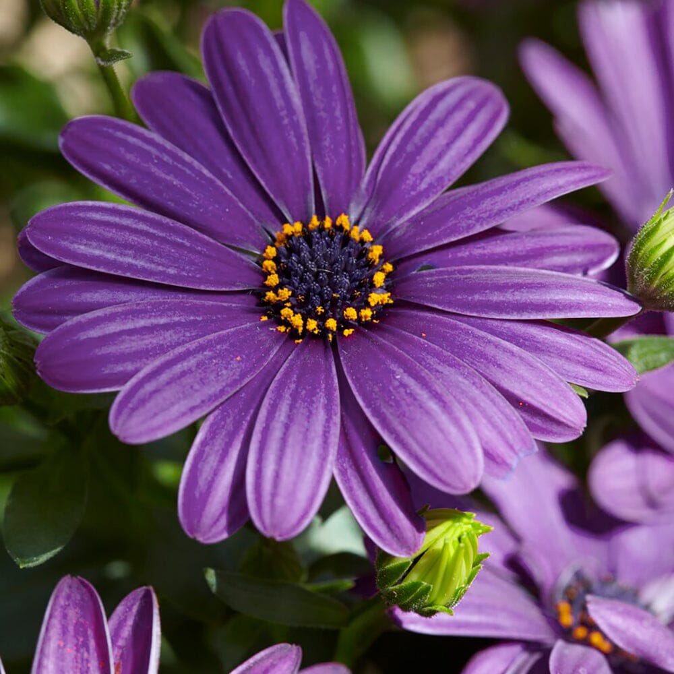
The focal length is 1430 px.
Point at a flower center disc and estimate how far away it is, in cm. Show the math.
Position in the image: (323, 278)
Edges: (261, 290), (392, 266)
Span in the image = √((392 - 261)² + (290 - 266)²) = 133 px
Physical span ≈ 1.5 cm
Depth = focal length × physical span / span in the image = 1430 × 1.5 / 133 = 16.1 cm
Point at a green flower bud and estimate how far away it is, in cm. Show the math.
Position in the image: (435, 565)
Edges: (390, 605), (479, 522)
Span in the image = √((479 - 390)² + (605 - 522)²) = 122 px
Physical span ≈ 1.2 cm
Depth = focal length × physical span / span in the image = 1430 × 1.2 / 122 = 14.1 cm
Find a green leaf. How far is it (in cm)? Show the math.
Position in the image: (277, 601)
Edges: (207, 581), (347, 619)
Span in the image = √((347 - 207)² + (619 - 581)²) = 145 px
Physical span ≈ 1.5 cm
Depth = focal length × physical span / span in the image = 1430 × 1.5 / 145 = 14.8 cm
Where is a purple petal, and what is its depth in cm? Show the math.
Position in the image: (515, 293)
Edges: (397, 285), (638, 305)
Span in the image = √((638 - 397)² + (305 - 285)²) = 242 px
Physical span ≈ 2.4 cm
Depth = focal length × physical span / span in the image = 1430 × 2.4 / 242 = 14.2 cm
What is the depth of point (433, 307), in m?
0.149
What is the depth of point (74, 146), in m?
0.146
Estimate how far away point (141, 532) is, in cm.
17.6
